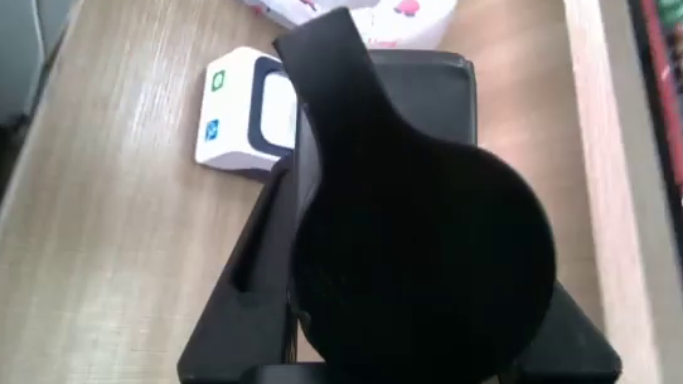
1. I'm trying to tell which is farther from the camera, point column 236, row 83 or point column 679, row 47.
Point column 679, row 47
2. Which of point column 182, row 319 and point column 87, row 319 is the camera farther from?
Point column 182, row 319
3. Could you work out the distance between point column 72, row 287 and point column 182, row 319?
8.1 cm
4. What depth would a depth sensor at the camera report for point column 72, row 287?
26.4 cm
